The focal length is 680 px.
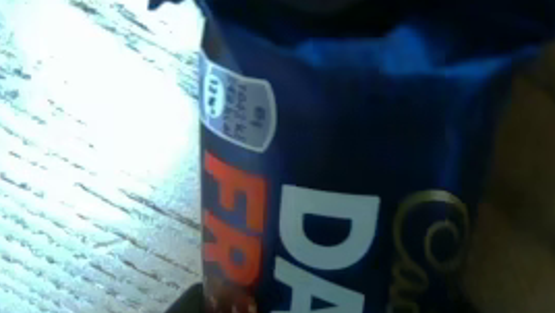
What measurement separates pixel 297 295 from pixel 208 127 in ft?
0.063

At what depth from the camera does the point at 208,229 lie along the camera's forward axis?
73mm

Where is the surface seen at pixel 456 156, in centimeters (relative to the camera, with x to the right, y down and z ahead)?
(1.7, 0.0, 6.2)

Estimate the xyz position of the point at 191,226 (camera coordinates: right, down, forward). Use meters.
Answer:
(-0.012, 0.009, 0.096)

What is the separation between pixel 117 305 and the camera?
10.4 cm

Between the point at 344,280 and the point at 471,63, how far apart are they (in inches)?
0.98

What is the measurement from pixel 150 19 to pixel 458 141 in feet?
0.133

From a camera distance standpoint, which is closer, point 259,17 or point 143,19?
point 259,17

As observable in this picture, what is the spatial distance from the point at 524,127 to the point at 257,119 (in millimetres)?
37

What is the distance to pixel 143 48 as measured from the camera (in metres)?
0.083

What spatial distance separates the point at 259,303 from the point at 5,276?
51 mm

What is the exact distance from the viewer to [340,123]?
0.198 ft

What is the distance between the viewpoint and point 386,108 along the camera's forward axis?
60mm

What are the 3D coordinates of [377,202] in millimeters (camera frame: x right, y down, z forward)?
(10, 4, 64)

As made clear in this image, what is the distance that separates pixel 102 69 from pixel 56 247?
1.17 inches

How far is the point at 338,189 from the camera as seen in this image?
2.50 inches

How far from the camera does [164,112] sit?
87mm

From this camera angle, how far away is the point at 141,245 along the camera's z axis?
9.8cm

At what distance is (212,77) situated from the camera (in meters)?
0.064
